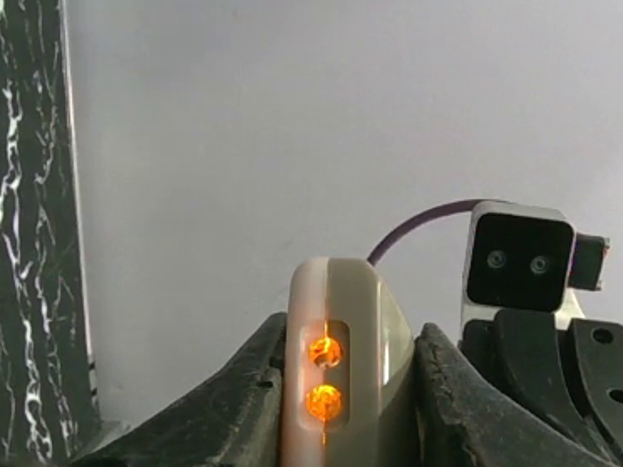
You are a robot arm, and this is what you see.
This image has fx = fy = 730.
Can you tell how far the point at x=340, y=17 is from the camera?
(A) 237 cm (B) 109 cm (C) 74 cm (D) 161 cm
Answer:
C
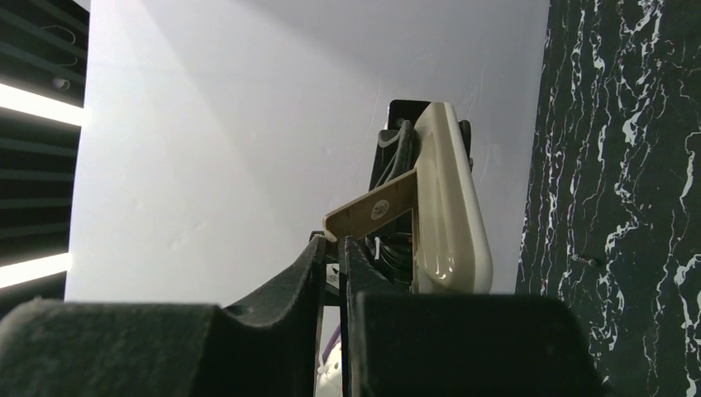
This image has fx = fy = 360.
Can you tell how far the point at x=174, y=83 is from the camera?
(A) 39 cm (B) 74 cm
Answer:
B
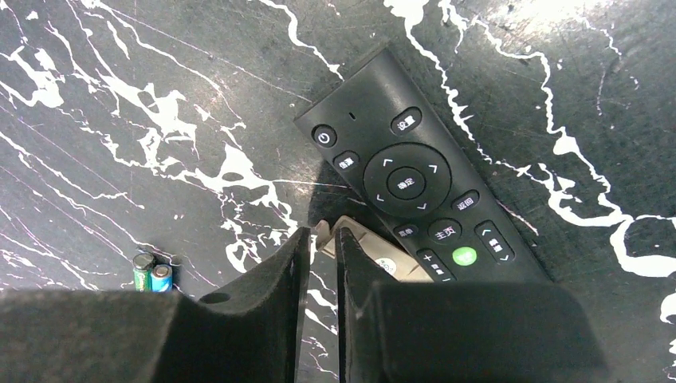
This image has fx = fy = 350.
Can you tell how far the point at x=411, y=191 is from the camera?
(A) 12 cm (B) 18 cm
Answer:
A
